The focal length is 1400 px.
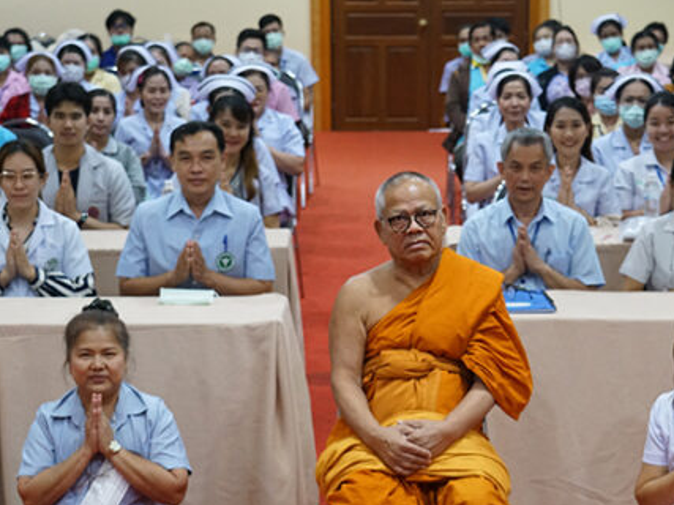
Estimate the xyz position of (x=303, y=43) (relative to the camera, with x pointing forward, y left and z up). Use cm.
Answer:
(1418, 33, 211)

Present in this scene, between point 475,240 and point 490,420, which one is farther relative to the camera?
point 475,240

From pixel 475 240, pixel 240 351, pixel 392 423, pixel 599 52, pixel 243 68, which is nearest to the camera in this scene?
pixel 392 423

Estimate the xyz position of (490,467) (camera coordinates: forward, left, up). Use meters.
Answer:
(3.13, -0.34, -0.48)

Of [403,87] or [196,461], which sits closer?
[196,461]

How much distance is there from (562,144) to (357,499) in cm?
311

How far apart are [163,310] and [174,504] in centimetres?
67

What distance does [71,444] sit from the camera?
345 cm

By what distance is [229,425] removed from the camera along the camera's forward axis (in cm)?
382

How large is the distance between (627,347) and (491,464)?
770 mm

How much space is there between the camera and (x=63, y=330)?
12.3ft

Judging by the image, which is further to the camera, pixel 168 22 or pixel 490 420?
pixel 168 22

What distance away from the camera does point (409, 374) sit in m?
3.23

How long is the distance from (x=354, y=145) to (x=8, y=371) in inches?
373

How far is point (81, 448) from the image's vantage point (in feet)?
11.1

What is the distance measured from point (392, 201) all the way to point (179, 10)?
11.2 m

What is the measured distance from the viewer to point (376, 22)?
1425 cm

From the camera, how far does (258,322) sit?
3783mm

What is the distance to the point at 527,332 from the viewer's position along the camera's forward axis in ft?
12.2

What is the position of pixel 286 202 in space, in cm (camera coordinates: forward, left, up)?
(661, 24, 23)

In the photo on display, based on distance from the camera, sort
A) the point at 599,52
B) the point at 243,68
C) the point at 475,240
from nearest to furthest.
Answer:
the point at 475,240 → the point at 243,68 → the point at 599,52

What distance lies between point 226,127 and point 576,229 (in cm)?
199

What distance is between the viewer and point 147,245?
4.56m
